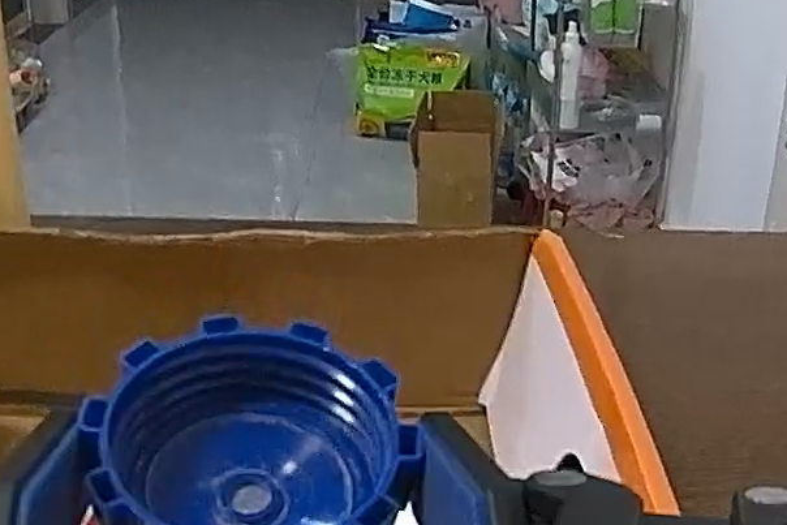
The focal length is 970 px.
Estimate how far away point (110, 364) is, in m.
0.324
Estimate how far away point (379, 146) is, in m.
2.758
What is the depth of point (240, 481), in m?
0.139
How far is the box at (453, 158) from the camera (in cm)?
203.1
